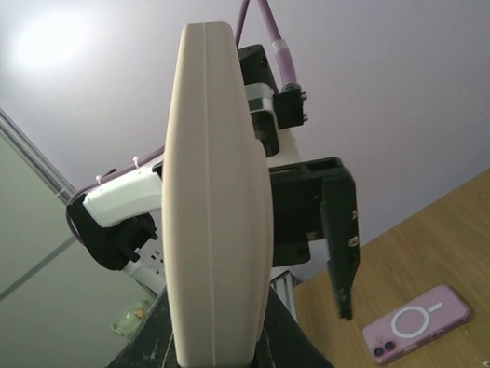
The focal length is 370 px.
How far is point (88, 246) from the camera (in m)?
0.52
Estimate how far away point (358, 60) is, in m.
0.72
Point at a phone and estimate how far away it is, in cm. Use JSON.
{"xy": [439, 310], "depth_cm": 51.4}
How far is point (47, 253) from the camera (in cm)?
96.1
